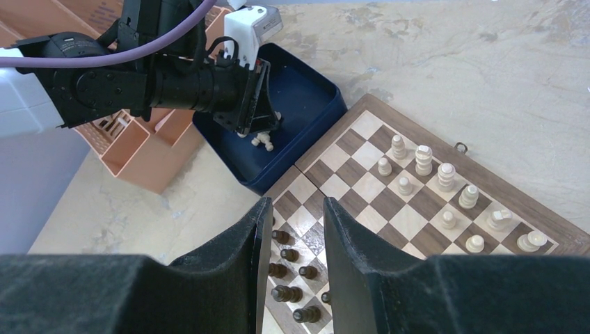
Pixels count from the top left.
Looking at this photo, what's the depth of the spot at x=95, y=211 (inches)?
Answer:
Around 22.6 in.
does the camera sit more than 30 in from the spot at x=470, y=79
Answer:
No
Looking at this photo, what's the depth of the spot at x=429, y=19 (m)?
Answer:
Roughly 0.457 m.
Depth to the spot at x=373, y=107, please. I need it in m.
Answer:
About 0.407 m.
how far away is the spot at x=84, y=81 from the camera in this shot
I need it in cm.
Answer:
It's about 24.8 cm away.
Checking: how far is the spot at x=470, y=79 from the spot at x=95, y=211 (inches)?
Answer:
Roughly 26.5 in in a straight line.
